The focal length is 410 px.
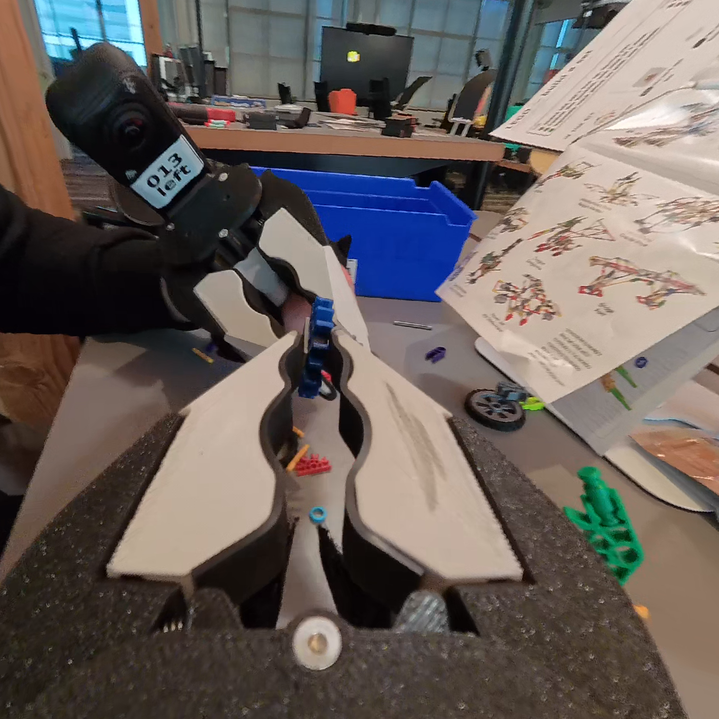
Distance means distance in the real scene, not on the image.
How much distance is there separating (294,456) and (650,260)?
228mm

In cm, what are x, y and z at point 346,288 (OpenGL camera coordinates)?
(-0.8, 3.4, -20.3)

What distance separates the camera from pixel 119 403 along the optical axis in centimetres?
29.0

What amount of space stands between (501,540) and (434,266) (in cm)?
43.9

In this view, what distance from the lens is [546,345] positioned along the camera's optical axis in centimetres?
23.7

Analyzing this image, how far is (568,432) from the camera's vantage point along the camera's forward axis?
0.329 metres

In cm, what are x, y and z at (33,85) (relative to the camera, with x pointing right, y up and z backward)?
(-50.7, 42.2, -61.4)

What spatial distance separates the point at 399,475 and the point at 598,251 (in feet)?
0.764

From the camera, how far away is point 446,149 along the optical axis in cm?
88.5

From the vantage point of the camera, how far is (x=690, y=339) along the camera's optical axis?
24.2 cm

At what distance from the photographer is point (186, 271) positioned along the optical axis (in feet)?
0.759

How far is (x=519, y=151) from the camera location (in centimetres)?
251.6

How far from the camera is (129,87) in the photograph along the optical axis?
0.575 feet

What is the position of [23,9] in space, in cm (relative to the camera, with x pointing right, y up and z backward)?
(-342.9, 354.1, -405.6)

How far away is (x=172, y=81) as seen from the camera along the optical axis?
12.096 ft
